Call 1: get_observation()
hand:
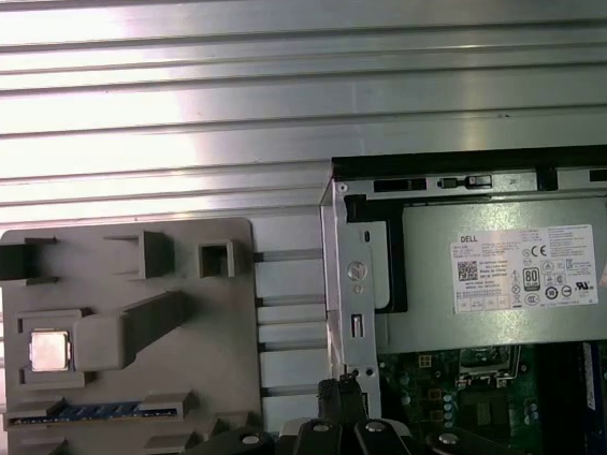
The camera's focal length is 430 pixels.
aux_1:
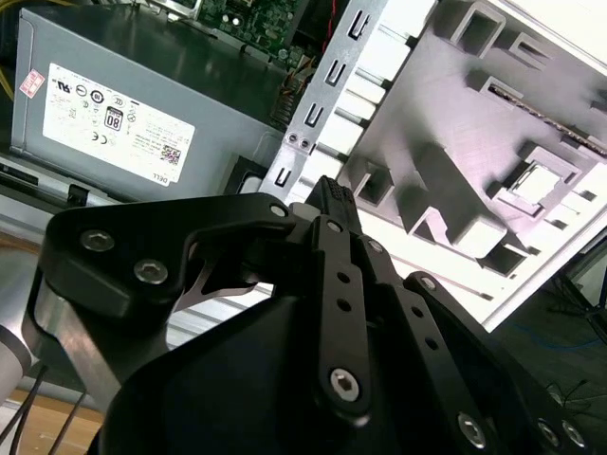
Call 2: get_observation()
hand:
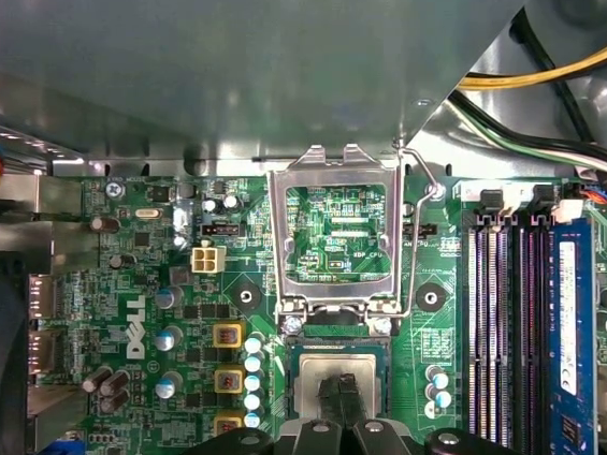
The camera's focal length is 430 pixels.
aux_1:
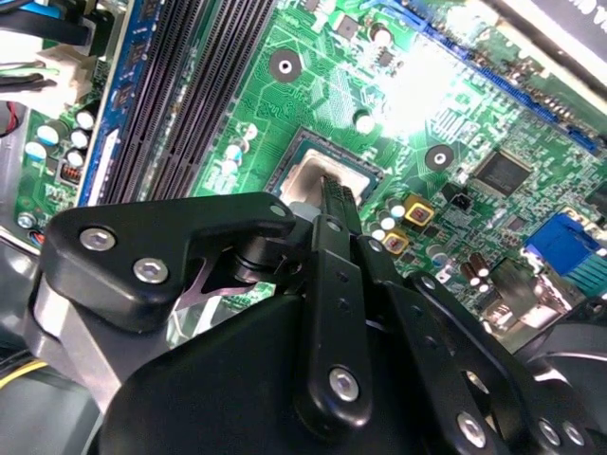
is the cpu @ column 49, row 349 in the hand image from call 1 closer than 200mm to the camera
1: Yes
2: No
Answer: 2
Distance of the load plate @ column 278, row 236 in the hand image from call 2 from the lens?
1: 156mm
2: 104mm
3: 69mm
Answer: 1
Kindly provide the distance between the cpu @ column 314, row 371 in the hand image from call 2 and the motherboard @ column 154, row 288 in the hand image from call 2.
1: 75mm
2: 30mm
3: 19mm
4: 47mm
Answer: 1
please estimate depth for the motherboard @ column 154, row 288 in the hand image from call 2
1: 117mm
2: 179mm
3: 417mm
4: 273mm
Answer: 2
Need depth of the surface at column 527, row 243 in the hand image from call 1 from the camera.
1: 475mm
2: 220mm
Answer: 2
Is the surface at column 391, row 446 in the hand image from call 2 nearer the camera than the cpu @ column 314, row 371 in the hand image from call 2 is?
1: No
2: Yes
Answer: 2
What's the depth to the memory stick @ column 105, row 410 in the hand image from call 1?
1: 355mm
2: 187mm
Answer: 1
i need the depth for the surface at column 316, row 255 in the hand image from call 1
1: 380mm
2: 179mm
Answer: 1
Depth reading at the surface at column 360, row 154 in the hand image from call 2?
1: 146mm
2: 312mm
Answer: 1
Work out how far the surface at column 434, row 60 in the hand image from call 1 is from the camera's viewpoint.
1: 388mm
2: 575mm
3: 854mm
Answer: 1
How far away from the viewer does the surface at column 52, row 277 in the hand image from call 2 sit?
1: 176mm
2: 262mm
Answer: 1
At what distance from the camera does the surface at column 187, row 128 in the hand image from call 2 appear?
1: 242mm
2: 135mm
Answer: 2
